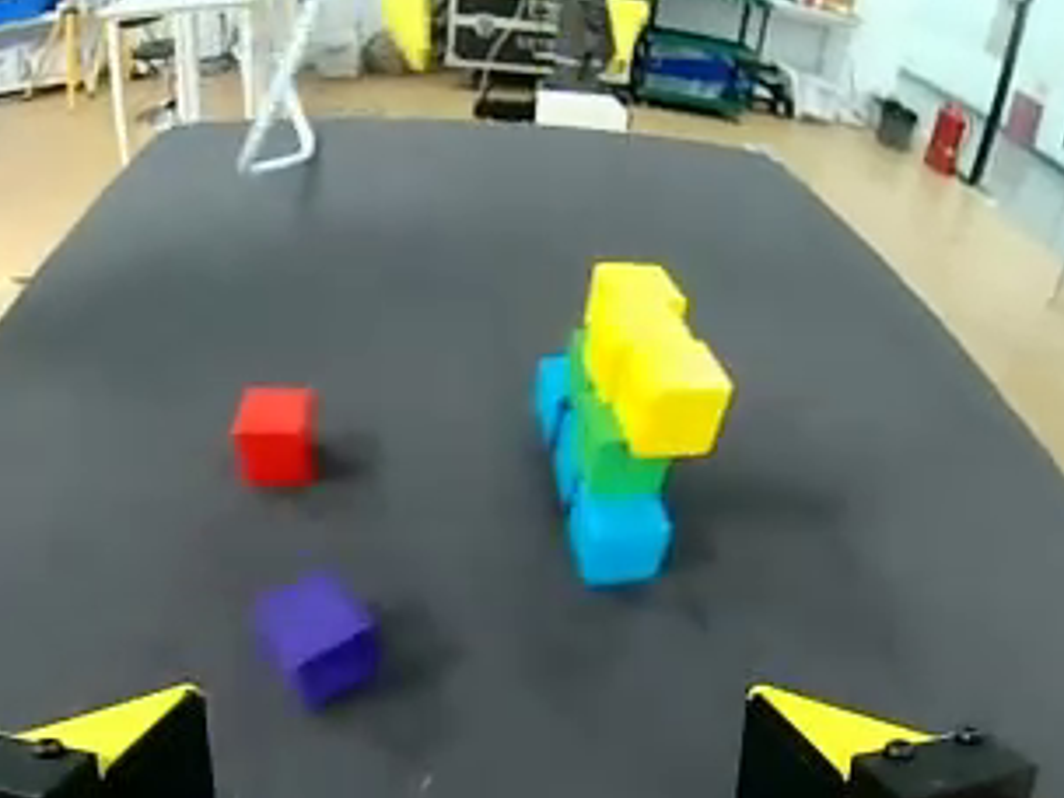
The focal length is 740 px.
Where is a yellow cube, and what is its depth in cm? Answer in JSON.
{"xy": [670, 397], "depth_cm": 24.7}
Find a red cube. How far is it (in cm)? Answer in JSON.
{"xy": [274, 428], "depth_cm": 29.7}
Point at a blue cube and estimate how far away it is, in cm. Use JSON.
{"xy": [624, 537], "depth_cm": 27.4}
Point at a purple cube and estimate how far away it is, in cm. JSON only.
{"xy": [313, 624], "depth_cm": 22.6}
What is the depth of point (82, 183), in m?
2.438
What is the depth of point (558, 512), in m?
0.319
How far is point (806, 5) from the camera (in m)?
3.827
